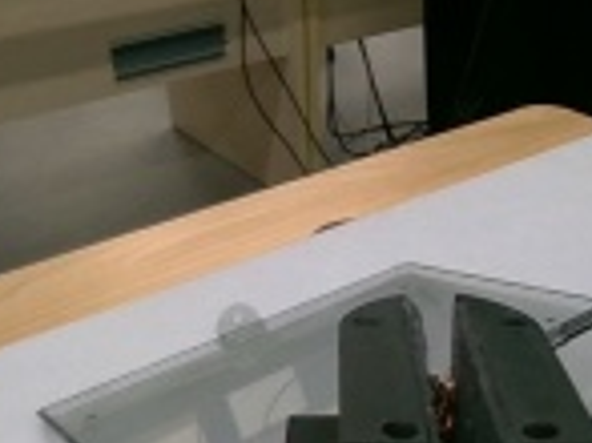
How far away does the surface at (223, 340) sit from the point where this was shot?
~14.4 in
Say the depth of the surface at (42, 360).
~14.5 in
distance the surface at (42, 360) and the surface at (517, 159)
~13.2 in
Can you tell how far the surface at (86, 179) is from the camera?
~77.8 in
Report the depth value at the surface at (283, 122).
~68.2 in
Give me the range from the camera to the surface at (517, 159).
~22.4 in
